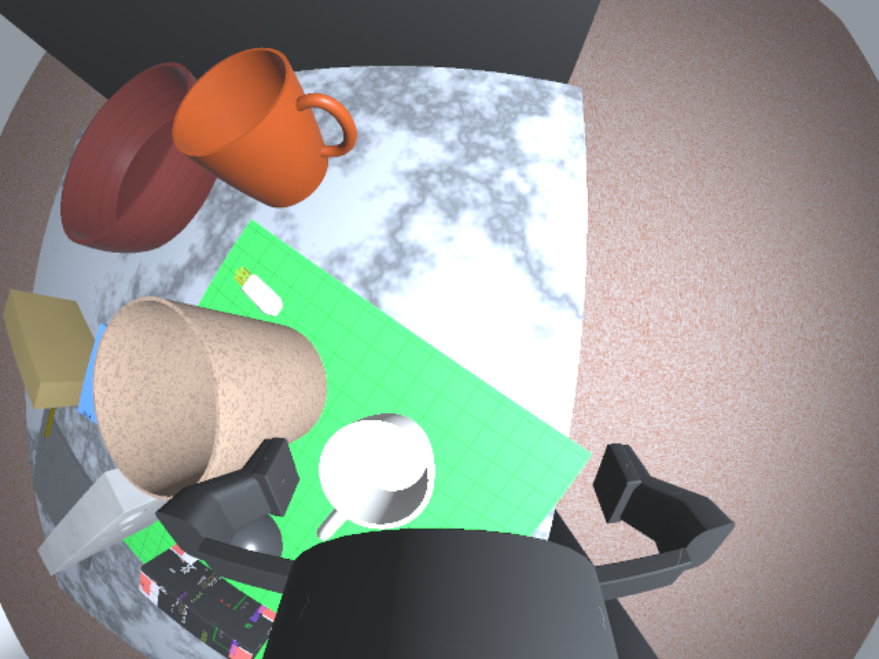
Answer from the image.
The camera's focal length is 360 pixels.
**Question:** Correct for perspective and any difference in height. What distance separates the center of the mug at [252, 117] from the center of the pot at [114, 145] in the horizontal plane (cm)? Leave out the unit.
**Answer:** 17

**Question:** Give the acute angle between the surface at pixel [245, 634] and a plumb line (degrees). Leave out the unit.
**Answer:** 0

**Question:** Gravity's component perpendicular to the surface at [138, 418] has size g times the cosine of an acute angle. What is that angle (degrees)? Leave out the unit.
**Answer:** 90

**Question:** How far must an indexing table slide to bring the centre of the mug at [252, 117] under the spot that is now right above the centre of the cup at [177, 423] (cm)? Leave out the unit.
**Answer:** 19

